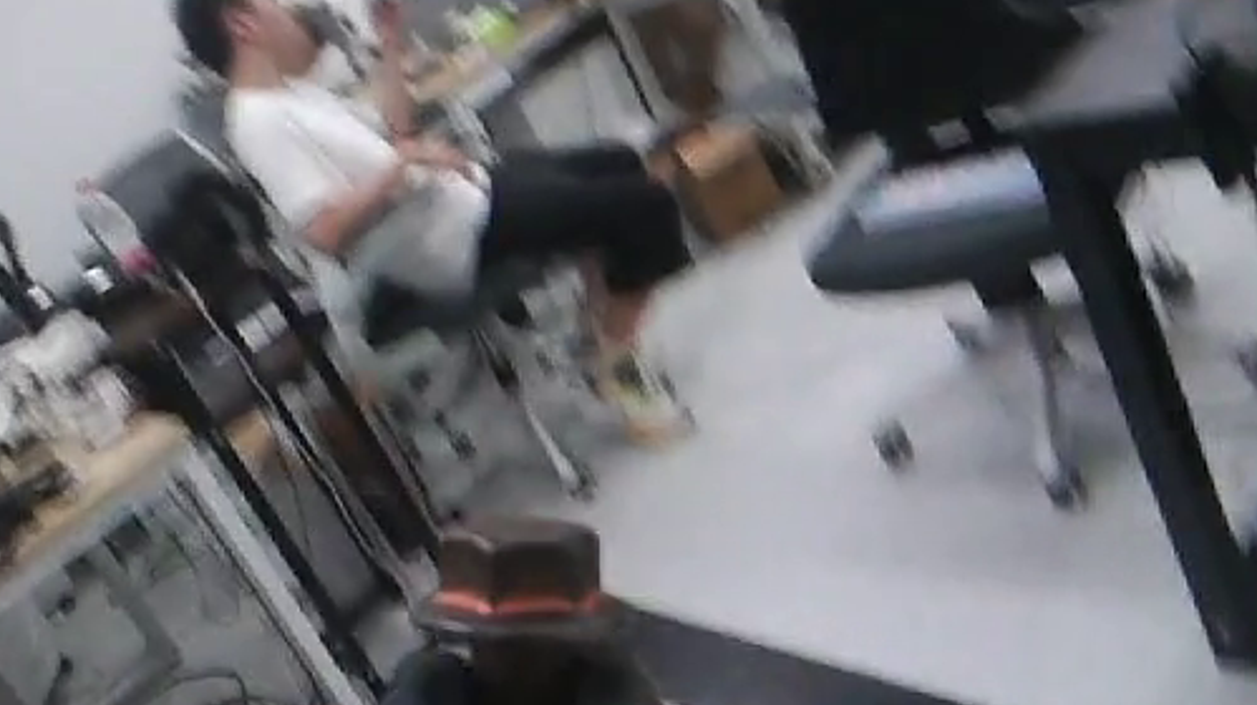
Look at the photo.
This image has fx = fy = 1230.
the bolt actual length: 1.5 cm
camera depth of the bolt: 10.9 cm
